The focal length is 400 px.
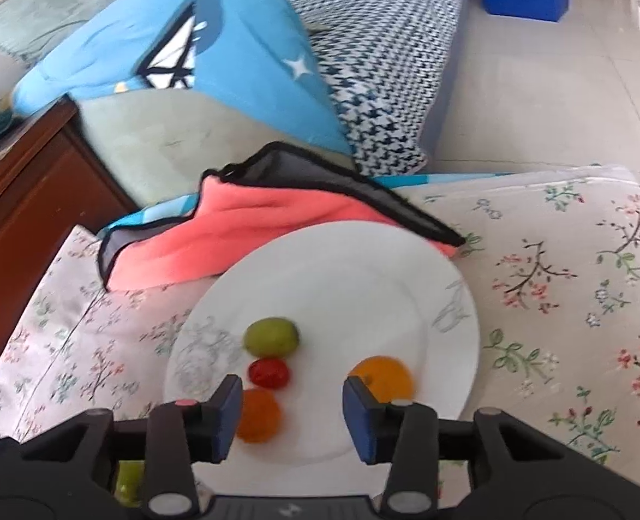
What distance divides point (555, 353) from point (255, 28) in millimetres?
315

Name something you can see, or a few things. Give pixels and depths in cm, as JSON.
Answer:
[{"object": "green fruit", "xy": [271, 336], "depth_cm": 24.0}, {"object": "white plate", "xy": [350, 278], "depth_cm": 27.9}]

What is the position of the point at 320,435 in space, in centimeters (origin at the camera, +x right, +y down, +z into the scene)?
(0.1, 9.6, 20.9)

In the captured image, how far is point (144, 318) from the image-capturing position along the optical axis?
1.106 feet

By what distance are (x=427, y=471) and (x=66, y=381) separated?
370 mm

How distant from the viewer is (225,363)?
266 mm

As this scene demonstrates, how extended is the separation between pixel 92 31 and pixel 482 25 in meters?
1.45

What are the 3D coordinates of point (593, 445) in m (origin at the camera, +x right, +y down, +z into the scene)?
(0.143, 0.090, 0.157)

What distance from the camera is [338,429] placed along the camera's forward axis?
8.21 inches

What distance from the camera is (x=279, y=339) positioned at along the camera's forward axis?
23.9cm

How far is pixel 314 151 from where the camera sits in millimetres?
373

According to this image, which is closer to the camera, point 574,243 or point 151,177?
point 574,243

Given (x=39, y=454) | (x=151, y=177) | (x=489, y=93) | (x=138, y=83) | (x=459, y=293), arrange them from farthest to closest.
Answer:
(x=489, y=93)
(x=151, y=177)
(x=138, y=83)
(x=459, y=293)
(x=39, y=454)

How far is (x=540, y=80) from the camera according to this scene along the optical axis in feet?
3.08

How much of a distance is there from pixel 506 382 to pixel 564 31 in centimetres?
150.9

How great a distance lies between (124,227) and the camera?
1.279 ft

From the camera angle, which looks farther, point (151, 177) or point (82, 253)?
point (151, 177)

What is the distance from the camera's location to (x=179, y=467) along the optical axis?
6.3 cm
